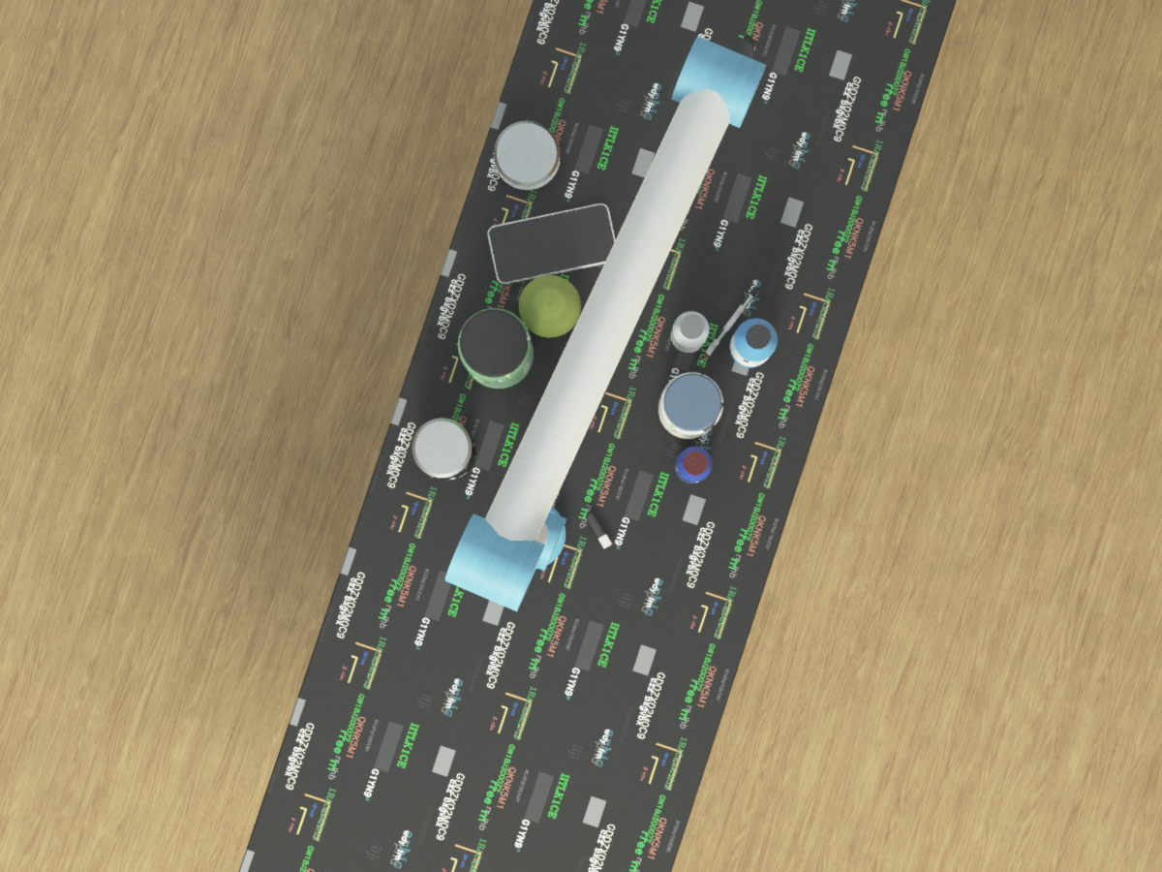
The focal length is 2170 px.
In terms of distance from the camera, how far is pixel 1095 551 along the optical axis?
3.72 meters

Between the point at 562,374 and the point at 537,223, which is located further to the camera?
the point at 537,223

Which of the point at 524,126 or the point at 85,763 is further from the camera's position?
the point at 85,763

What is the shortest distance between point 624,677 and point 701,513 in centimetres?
23.2

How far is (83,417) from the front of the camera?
3.74m

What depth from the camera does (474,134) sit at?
3.77 meters

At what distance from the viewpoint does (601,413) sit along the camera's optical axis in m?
2.79

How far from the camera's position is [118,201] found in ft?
12.34

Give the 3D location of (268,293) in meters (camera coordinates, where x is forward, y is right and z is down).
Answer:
(3.753, -0.541, -0.247)

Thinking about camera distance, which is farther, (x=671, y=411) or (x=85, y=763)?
(x=85, y=763)

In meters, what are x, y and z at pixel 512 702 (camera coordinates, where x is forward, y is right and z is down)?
(2.771, -0.087, 0.341)

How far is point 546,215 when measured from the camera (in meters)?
2.80

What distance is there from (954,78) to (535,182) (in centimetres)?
125.6

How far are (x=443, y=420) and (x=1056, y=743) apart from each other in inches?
59.92

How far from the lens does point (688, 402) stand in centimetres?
266.8

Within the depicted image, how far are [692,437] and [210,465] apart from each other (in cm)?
125.8

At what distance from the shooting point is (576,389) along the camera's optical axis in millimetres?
2061

